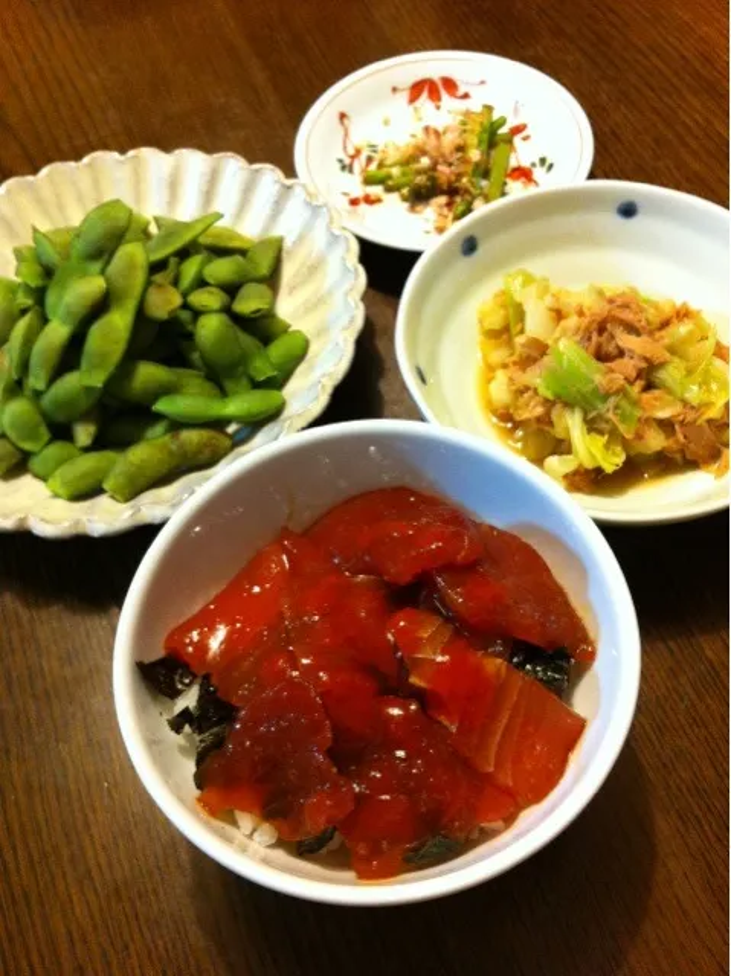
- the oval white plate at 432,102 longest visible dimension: 13 cm
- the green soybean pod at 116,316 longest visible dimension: 5 cm
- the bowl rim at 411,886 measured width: 13 cm
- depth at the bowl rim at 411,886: 31 cm
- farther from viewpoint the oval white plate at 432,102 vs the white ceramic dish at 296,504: The oval white plate
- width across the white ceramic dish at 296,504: 14 cm
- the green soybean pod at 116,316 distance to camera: 45 cm
